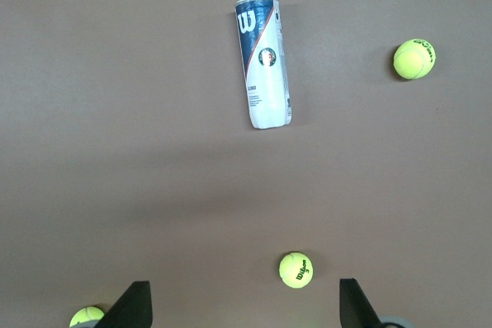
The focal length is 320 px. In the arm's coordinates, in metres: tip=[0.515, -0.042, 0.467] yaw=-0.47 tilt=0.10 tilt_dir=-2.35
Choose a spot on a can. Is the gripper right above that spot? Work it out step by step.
Can: pixel (263, 61)
Spot straight below the gripper: (266, 146)
Error right in the image: about 0.000 m
Error up in the image: about 0.152 m
Image right, in the arm's axes = (cos(yaw), sin(yaw)) = (cos(-0.47), sin(-0.47)) = (0.892, -0.453)
Image up, in the arm's axes = (-sin(yaw), cos(yaw)) = (0.453, 0.892)
Move = error right * image right + error up * image up = 0.000 * (0.892, -0.453) + 0.152 * (0.453, 0.892) = (0.069, 0.136) m
Goal = tip + move = (0.515, -0.042) + (0.069, 0.136) = (0.584, 0.094) m
Distance to move = sqrt(0.069^2 + 0.136^2) = 0.153 m
Lined up (within 0.02 m)? 0.153 >= 0.02, so no
